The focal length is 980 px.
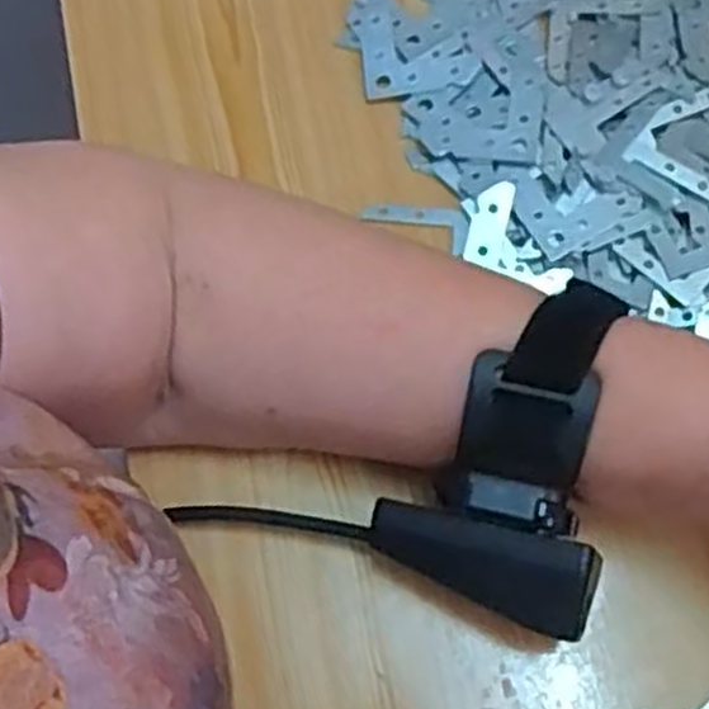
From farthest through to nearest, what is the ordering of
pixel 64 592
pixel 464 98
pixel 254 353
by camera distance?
pixel 464 98 → pixel 254 353 → pixel 64 592

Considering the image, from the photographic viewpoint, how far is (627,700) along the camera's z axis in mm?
312

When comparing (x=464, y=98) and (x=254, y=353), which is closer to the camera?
(x=254, y=353)

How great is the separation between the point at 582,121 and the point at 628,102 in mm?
21

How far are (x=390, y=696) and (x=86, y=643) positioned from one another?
0.14 metres

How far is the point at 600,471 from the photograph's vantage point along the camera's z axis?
0.28 m

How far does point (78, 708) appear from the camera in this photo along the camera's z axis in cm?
19.2

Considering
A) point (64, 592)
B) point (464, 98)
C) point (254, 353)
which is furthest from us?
point (464, 98)

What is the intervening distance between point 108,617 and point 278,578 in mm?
133

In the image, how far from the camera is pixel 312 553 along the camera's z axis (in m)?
0.34

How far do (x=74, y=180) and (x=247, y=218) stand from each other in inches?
1.99

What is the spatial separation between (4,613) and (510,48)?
0.996ft

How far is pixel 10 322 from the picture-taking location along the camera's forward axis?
24.9 cm

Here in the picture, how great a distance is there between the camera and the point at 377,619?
0.33 meters

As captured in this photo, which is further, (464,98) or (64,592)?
(464,98)

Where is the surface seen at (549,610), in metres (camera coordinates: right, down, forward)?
(0.059, 0.077, 0.286)

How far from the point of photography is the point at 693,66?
1.286ft

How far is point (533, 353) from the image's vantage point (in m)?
0.28

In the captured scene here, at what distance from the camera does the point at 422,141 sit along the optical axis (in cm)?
39.1

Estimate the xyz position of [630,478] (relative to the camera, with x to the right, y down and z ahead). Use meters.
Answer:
(0.079, 0.036, 0.274)

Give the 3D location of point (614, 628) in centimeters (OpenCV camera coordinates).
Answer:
(8.7, 9.2, 31.9)

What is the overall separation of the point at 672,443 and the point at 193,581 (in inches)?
5.20
